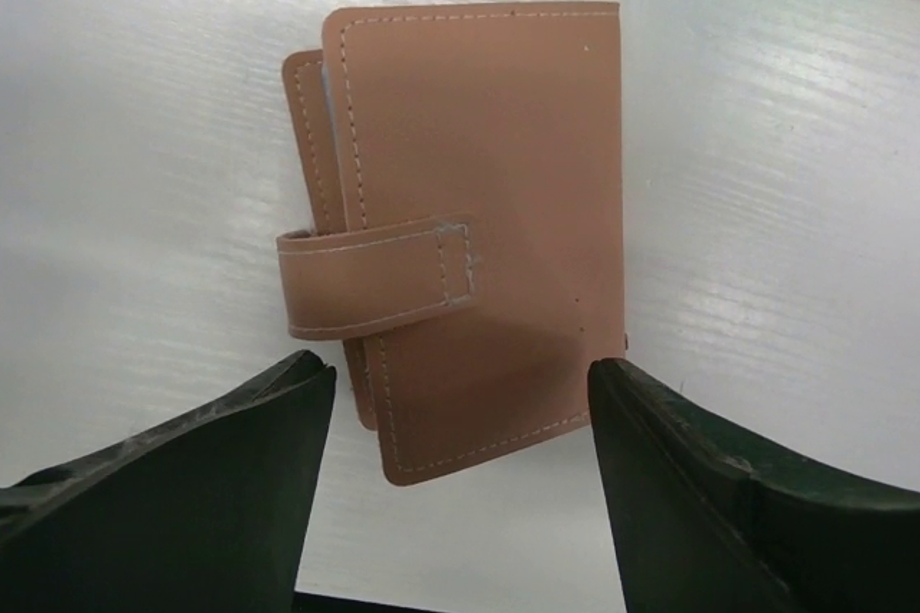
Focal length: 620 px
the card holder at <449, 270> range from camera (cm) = 13.3
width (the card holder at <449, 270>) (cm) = 8.1
